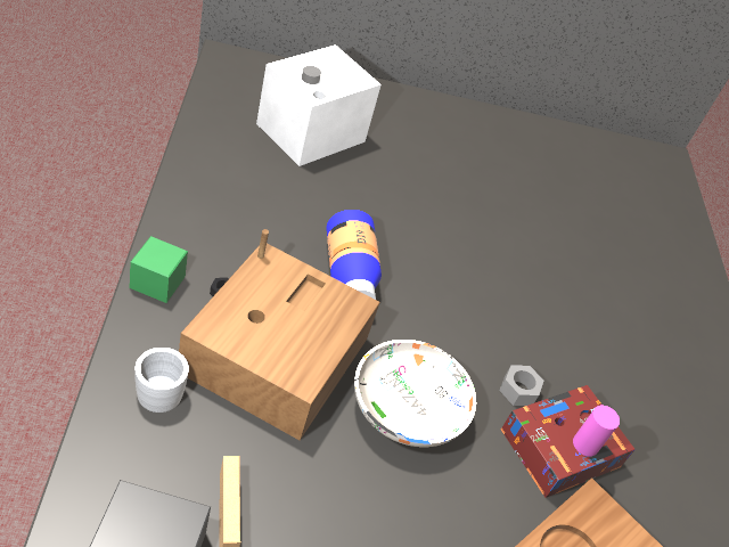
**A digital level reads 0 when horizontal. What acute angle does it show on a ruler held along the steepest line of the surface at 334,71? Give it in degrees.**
about 0°

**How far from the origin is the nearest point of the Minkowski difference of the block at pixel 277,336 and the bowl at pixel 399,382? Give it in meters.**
about 0.01 m

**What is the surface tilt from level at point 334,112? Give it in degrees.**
about 90°

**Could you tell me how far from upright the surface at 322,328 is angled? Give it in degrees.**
about 90°

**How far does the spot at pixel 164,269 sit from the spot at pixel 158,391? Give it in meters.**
about 0.12 m

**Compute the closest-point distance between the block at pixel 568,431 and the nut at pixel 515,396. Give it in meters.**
about 0.01 m

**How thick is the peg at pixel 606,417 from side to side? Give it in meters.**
about 0.02 m

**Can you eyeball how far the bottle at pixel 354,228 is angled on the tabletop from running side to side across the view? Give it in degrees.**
about 84°

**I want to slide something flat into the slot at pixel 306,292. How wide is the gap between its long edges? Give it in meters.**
about 0.02 m

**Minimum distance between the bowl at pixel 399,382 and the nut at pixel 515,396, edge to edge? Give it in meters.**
about 0.04 m

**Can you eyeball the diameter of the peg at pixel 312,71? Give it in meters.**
about 0.02 m

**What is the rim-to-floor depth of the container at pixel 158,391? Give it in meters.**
about 0.03 m

